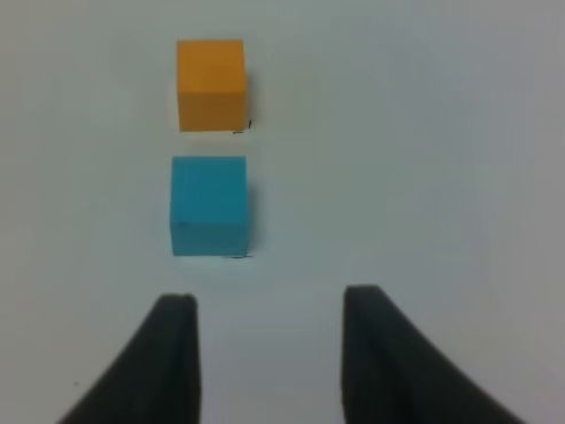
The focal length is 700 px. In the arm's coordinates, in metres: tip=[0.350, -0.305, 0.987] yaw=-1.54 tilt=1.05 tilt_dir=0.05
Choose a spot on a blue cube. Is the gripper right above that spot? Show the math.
Blue cube: at (210, 204)
Going straight down, the gripper lands: below the image
Gap right in the image ≈ -0.015 m
Gap up in the image ≈ 0.151 m
Image right, in the arm's axes = (cos(yaw), sin(yaw)) = (cos(-1.54), sin(-1.54)) = (0.031, -1.000)
Image up, in the arm's axes = (-sin(yaw), cos(yaw)) = (1.000, 0.031)
Move = gap right * image right + gap up * image up = -0.015 * (0.031, -1.000) + 0.151 * (1.000, 0.031) = (0.151, 0.020) m
Goal = tip + move = (0.350, -0.305) + (0.151, 0.020) = (0.501, -0.285) m
Distance to move = sqrt(0.151^2 + 0.020^2) = 0.152 m
Lined up (within 0.02 m)? 0.152 >= 0.02, so no
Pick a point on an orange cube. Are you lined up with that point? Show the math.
Orange cube: at (212, 83)
Going straight down, the gripper lands: below the image
Gap right in the image ≈ -0.015 m
Gap up in the image ≈ 0.232 m
Image right, in the arm's axes = (cos(yaw), sin(yaw)) = (cos(-1.54), sin(-1.54)) = (0.031, -1.000)
Image up, in the arm's axes = (-sin(yaw), cos(yaw)) = (1.000, 0.031)
Move = gap right * image right + gap up * image up = -0.015 * (0.031, -1.000) + 0.232 * (1.000, 0.031) = (0.232, 0.022) m
Goal = tip + move = (0.350, -0.305) + (0.232, 0.022) = (0.582, -0.283) m
Distance to move = sqrt(0.232^2 + 0.022^2) = 0.233 m
Lined up (within 0.02 m)? 0.233 >= 0.02, so no
